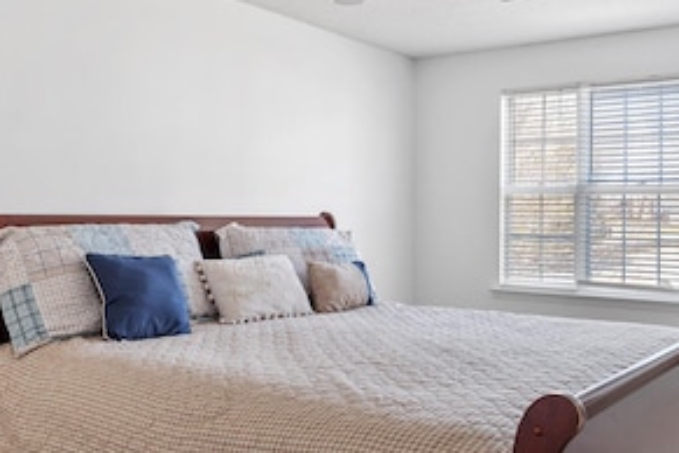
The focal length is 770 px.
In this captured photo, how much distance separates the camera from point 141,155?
3978mm

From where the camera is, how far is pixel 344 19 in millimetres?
4792

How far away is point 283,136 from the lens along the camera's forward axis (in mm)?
4792

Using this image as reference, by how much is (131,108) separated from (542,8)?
2363mm

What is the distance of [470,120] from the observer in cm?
561

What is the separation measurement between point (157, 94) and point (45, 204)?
0.84 metres

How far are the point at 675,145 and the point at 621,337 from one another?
2.49 metres

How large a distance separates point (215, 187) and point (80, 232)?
1445 millimetres

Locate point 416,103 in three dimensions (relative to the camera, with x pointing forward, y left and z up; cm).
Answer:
(591, -61, 96)

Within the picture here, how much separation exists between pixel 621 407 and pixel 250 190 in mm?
3207

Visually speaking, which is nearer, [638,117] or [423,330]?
[423,330]

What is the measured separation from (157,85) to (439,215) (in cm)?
253

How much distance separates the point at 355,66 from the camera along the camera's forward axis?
17.5 ft

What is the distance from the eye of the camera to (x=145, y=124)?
4.00 meters

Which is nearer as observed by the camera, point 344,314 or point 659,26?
point 344,314

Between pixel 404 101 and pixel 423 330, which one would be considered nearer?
pixel 423 330

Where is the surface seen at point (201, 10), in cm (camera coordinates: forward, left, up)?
(426, 75, 120)

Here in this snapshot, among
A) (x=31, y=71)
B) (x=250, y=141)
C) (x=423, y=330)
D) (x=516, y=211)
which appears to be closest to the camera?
(x=423, y=330)

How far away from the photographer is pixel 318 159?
5051 millimetres

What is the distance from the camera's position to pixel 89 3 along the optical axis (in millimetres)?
3723

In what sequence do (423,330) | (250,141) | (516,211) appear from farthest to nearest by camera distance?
(516,211) > (250,141) > (423,330)

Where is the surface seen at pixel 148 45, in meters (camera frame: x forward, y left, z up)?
(4.00, 0.98, 0.94)

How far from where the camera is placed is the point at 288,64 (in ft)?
15.8
